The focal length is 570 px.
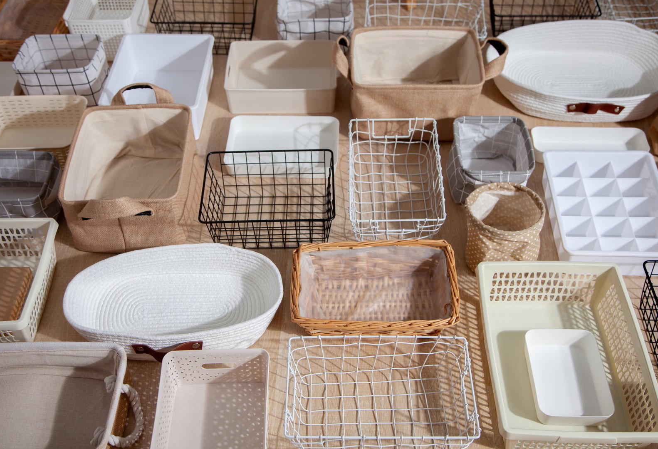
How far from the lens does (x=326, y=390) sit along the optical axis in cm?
142

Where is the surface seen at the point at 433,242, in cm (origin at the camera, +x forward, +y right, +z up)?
(149, 27, -5)

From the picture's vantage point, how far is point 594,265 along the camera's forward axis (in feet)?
4.79

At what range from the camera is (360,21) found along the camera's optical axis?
95.8 inches

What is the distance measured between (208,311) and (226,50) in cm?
123

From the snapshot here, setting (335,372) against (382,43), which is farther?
(382,43)

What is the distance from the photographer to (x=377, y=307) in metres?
1.55

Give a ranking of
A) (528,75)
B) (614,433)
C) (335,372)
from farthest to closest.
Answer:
1. (528,75)
2. (335,372)
3. (614,433)

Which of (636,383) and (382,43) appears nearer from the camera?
(636,383)

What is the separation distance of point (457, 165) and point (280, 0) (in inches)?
40.0

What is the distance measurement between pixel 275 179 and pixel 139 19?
0.99 meters

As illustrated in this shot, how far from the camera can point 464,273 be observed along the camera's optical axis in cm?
163

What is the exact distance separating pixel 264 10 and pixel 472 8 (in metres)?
0.89

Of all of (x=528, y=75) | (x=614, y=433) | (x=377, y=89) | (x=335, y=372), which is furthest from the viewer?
(x=528, y=75)

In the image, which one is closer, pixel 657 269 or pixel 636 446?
pixel 636 446

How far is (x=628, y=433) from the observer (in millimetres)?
1183

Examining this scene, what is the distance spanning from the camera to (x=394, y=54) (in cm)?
205

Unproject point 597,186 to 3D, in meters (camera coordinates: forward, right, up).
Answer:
(1.75, 0.82, 0.12)

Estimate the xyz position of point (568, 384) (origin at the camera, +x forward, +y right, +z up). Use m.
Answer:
(1.37, 0.58, -0.38)

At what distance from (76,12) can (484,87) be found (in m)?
1.64

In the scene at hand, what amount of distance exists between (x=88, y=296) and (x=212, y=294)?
321mm

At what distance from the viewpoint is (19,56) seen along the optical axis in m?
1.98

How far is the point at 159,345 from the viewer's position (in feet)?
4.45
